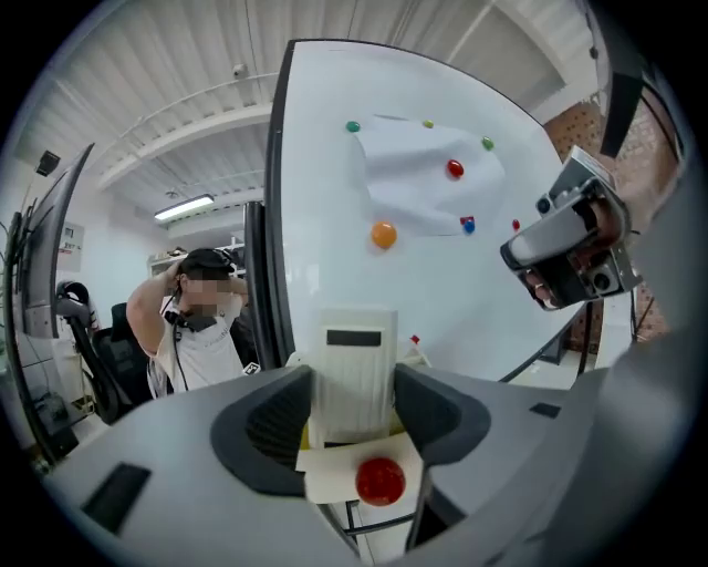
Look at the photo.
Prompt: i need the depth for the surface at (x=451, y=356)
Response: Maybe 20.5 centimeters.

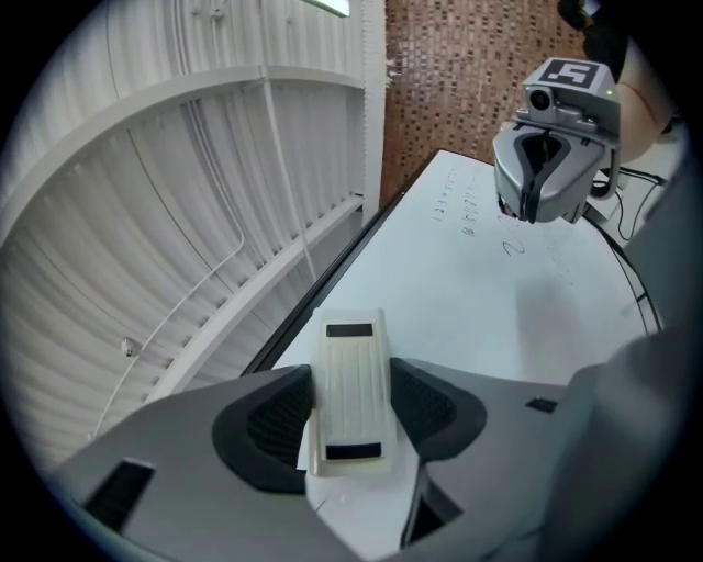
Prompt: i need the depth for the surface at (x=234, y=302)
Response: Maybe 131.2 centimeters.

